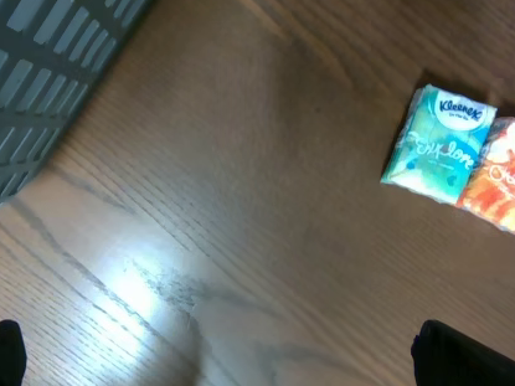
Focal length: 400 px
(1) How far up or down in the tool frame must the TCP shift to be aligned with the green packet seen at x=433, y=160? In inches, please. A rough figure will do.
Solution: down: 1 in
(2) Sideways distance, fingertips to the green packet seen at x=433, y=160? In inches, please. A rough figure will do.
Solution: right: 6 in
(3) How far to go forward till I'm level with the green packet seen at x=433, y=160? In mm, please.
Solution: 198 mm
